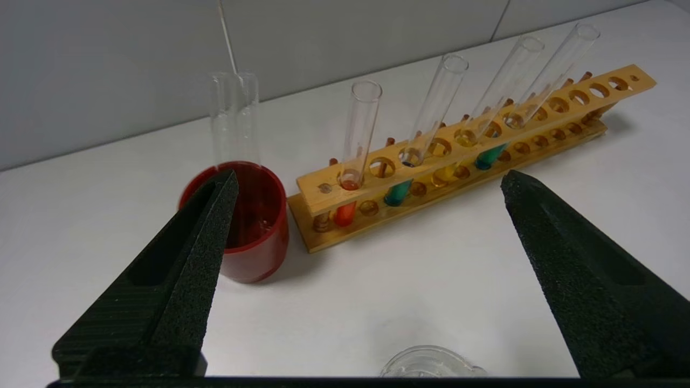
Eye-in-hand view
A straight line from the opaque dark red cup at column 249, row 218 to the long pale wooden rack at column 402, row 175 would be 14.9 centimeters long.
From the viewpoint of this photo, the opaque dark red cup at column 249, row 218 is 33.1 centimeters away.
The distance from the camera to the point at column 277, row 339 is 30.2 centimeters.
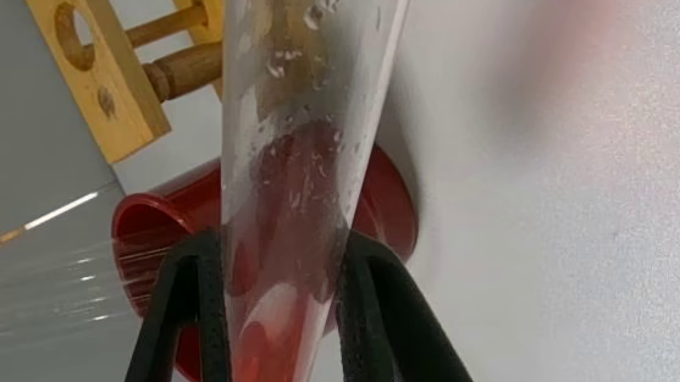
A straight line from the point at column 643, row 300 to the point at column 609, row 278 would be 1.2 centimeters long.
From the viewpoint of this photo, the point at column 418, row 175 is 30.0 centimeters away.
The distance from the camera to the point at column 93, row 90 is 25.7 centimeters.
